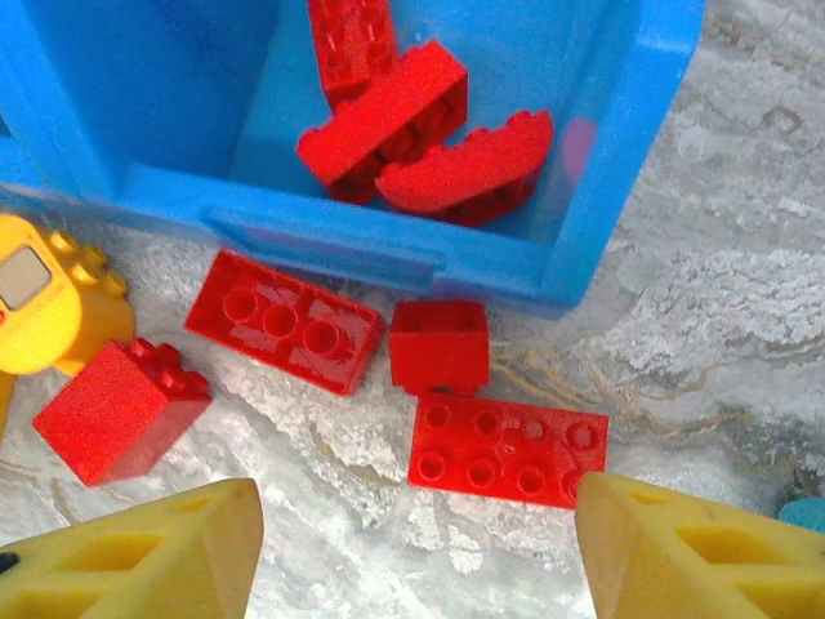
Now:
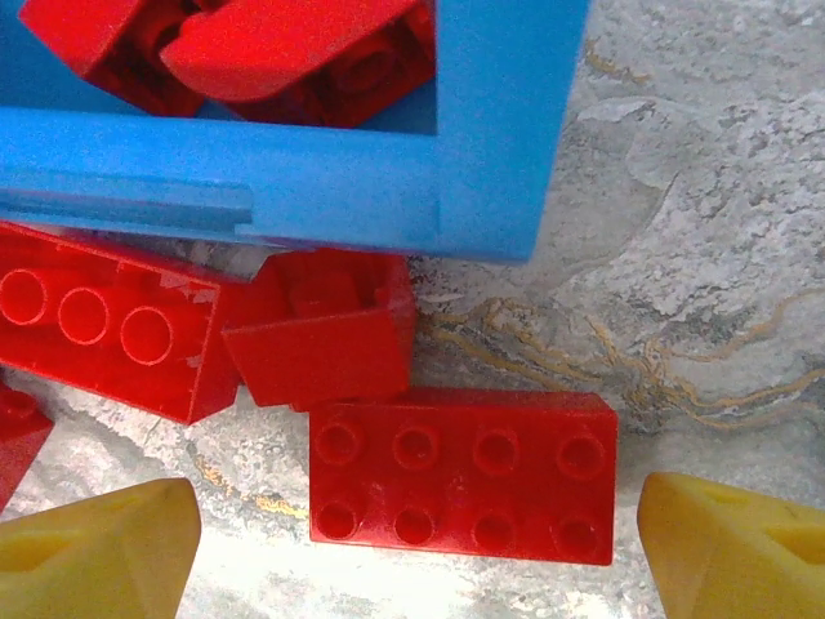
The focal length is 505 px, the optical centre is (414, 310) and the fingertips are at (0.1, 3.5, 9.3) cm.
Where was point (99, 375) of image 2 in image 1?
[282, 359]
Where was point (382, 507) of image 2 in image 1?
[461, 462]
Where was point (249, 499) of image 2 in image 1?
[349, 468]
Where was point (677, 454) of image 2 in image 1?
[641, 459]
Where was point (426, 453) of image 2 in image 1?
[493, 429]
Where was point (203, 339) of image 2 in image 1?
[358, 344]
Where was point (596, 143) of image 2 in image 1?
[601, 262]
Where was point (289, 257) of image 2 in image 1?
[411, 301]
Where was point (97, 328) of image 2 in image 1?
[288, 330]
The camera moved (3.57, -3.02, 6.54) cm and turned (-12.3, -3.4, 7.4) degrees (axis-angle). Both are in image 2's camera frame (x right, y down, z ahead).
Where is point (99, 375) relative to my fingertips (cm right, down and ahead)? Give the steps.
In image 1: (282, 359)
Lens distortion: small
With the camera's turn undone = (282, 359) rotated by (12.3, 3.4, -7.4) degrees = (314, 265)
Disparity in x = 314 - 99 = 215 px
Pixels from centre = 314 - 414 = -100 px
Depth = (focal length * move right - pixels from centre * move ahead) / disparity = (505 * 3.57 - (-100) * 6.54) / 215 = (1802.85 - (-654)) / 215 = 2456.85 / 215 = 11.4 cm
Right of the camera = (x - centre x) * depth / focal length = (99 - 414) * 11.4 / 505 = -7.1 cm
Down from the camera = (y - centre y) * depth / focal length = (375 - 310) * 11.4 / 505 = 1.5 cm
From the fingertips = (right, down, depth) - fingertips = (-7.1, 1.5, 11.4) - (0.1, 3.5, 9.3) = (-7.2, -2.0, 2.1) cm
Is that point where the fingertips would close? no
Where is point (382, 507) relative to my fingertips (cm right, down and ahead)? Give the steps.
In image 1: (461, 462)
Lens distortion: small
With the camera's turn undone = (461, 462) rotated by (12.3, 3.4, -7.4) degrees = (501, 341)
Disparity in y = 341 - 507 = -166 px
Pixels from centre = 341 - 310 = 31 px
Depth = (focal length * move down - pixels from centre * move ahead) / disparity = (505 * (-3.02) - 31 * 6.54) / (-166) = (-1525.1 - 202.74) / (-166) = -1727.84 / (-166) = 10.4 cm
Right of the camera = (x - centre x) * depth / focal length = (382 - 414) * 10.4 / 505 = -0.7 cm
Down from the camera = (y - centre y) * depth / focal length = (507 - 310) * 10.4 / 505 = 4.1 cm
From the fingertips = (right, down, depth) - fingertips = (-0.7, 4.1, 10.4) - (0.1, 3.5, 9.3) = (-0.8, 0.6, 1.1) cm
Is that point where the fingertips would close? maybe
